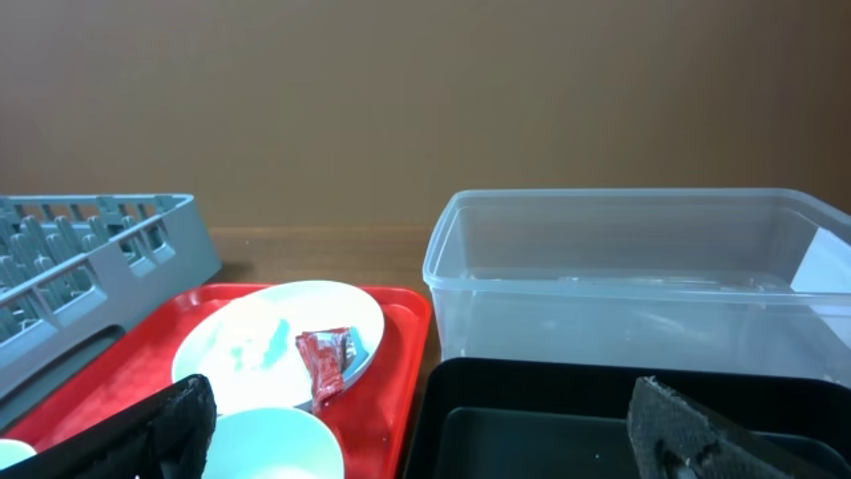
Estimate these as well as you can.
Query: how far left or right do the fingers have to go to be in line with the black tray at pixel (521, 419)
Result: right by 0.072 m
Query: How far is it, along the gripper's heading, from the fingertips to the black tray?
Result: 0.157 m
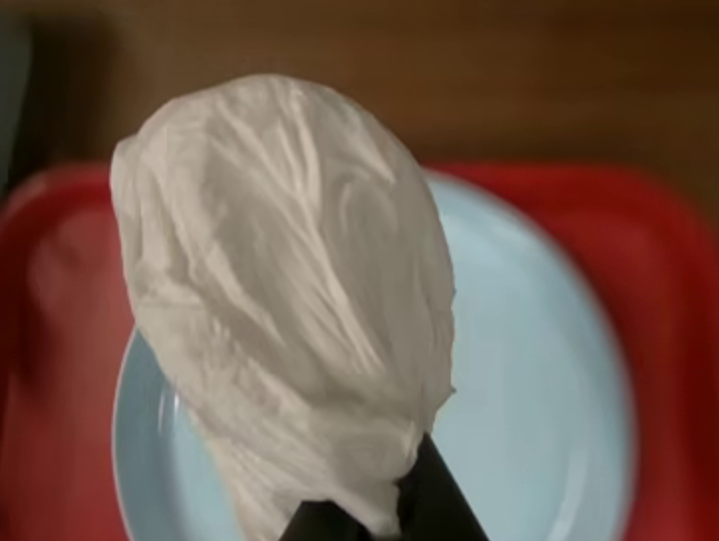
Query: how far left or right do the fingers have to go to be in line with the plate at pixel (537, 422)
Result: right by 0.051 m
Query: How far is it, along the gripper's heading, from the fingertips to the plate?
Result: 0.098 m
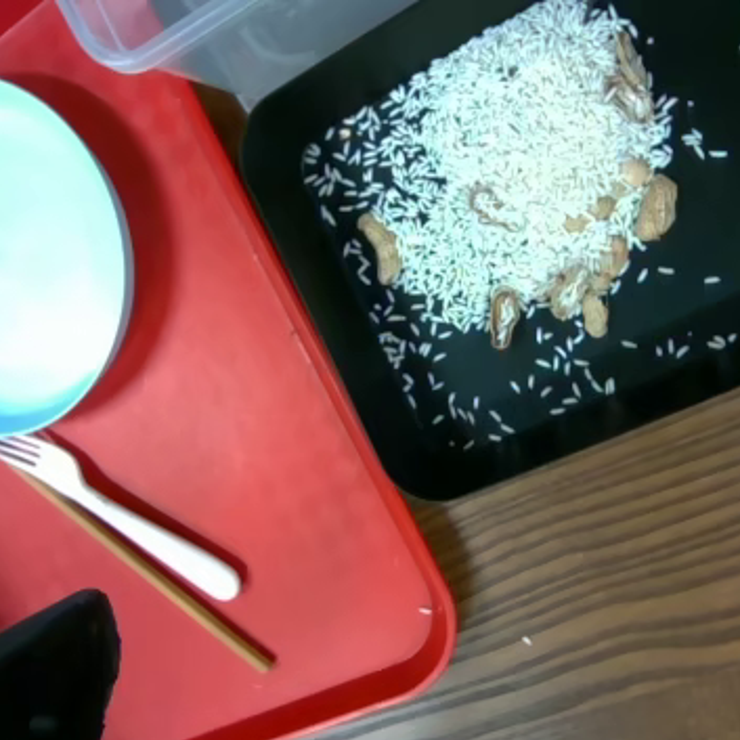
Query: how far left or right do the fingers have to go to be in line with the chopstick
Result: left by 0.185 m
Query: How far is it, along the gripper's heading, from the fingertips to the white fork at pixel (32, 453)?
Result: 0.252 m
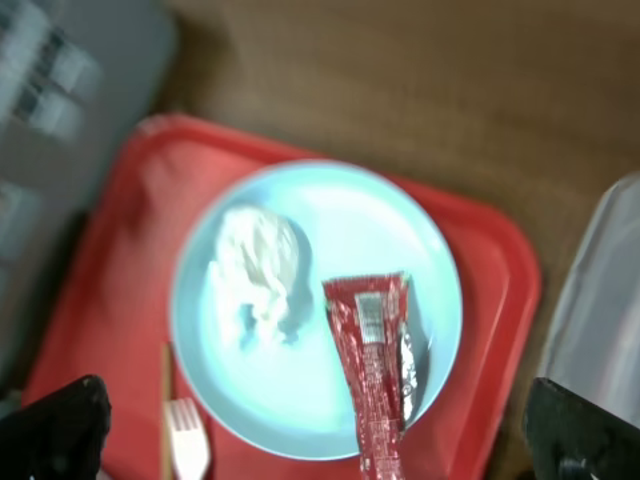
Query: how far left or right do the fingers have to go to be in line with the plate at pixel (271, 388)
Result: left by 0.030 m
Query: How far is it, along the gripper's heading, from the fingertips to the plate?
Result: 0.147 m
